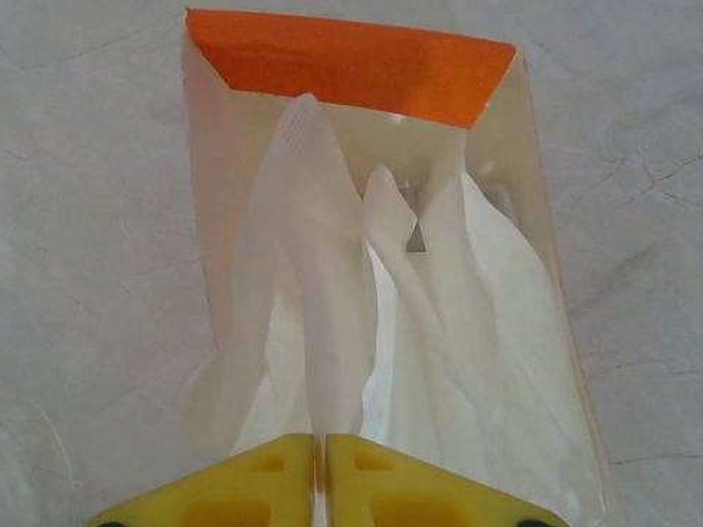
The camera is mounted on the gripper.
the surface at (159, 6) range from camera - 22.6 cm
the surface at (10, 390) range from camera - 21.3 cm
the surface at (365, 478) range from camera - 7.5 cm
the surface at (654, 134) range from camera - 20.9 cm
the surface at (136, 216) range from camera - 21.7 cm
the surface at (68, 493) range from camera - 20.8 cm
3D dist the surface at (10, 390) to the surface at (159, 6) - 16.7 cm
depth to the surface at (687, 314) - 20.2 cm
